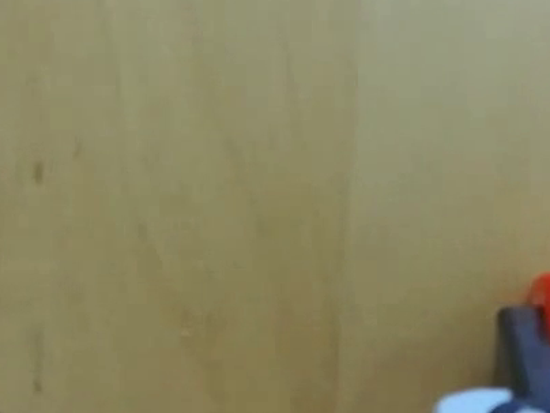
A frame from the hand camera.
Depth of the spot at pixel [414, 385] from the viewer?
17.4 cm, roughly.

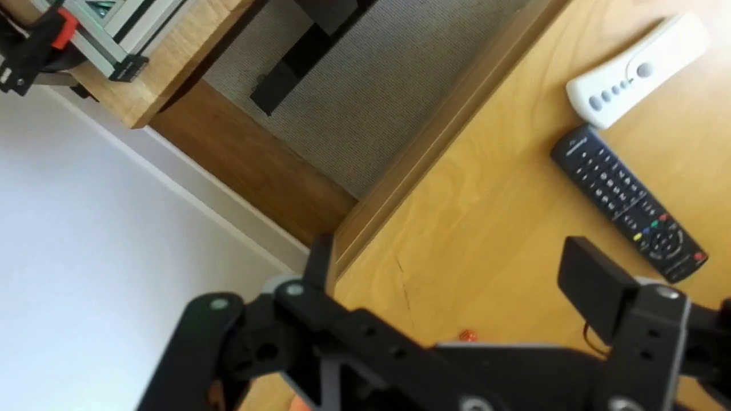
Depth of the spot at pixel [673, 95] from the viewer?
43.9 cm, roughly.

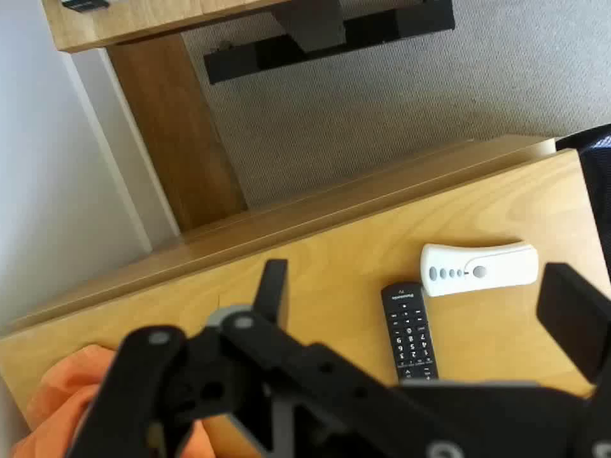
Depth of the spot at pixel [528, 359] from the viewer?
57.2 cm, roughly.

